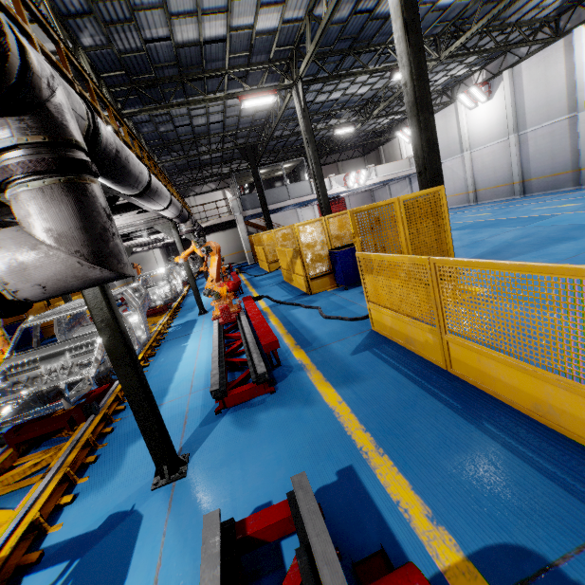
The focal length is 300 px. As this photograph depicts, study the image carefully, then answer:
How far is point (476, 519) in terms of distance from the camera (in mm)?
2132

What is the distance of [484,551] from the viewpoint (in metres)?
1.94

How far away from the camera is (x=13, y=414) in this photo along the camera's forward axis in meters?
4.58

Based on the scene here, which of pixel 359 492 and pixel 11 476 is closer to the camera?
pixel 359 492

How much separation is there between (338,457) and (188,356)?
4.93m

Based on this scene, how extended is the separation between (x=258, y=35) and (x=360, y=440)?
45.0 feet

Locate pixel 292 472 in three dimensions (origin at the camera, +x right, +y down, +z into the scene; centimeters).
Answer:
(0, 176, 296)

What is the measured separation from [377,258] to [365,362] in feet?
5.37

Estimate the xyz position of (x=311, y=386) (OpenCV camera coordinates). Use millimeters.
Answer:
(275, 1358, 4391)

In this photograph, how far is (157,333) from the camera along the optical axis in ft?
30.0

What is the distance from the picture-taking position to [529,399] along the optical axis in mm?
2829

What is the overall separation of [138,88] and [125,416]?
12814 mm

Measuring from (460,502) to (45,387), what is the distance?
17.4 feet

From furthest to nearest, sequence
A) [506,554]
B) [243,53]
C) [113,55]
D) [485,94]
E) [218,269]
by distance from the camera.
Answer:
1. [485,94]
2. [243,53]
3. [113,55]
4. [218,269]
5. [506,554]

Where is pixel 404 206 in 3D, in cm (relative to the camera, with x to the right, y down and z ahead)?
(206, -159, 557)

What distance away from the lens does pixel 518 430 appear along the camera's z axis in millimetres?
2737

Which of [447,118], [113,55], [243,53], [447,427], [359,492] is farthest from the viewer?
[447,118]

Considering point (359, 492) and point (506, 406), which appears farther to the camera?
point (506, 406)

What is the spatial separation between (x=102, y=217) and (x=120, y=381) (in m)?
1.84

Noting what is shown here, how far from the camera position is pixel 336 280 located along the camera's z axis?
960cm

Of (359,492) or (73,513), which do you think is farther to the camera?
(73,513)

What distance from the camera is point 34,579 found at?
8.52 ft

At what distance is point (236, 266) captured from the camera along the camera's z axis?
26.0m
